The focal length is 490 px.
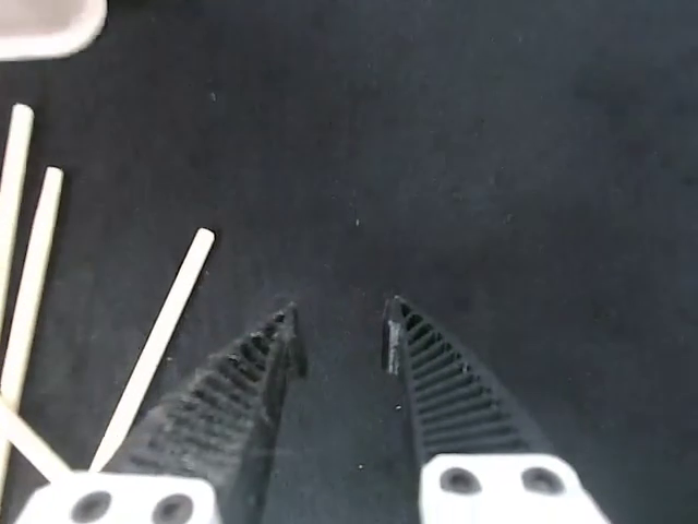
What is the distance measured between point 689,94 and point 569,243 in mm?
73

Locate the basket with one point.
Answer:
[44, 26]

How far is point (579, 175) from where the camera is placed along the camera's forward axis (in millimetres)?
176

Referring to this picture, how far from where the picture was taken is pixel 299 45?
0.588 feet

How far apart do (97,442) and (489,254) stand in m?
0.146

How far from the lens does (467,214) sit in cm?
17.4

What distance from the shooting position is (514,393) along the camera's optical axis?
0.169 meters

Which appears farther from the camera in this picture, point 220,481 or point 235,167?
point 235,167

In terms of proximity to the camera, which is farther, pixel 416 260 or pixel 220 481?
pixel 416 260

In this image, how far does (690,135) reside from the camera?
17.9 centimetres

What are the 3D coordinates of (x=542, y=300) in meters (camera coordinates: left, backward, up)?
(-0.069, -0.171, -0.016)

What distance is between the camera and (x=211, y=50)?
17.9 cm

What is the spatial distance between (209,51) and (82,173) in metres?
0.062

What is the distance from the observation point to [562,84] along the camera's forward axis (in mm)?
180

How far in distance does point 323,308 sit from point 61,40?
0.434 ft

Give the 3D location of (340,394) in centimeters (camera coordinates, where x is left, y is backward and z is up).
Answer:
(0.1, -16.7, -4.7)

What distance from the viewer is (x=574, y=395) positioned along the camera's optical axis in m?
0.168
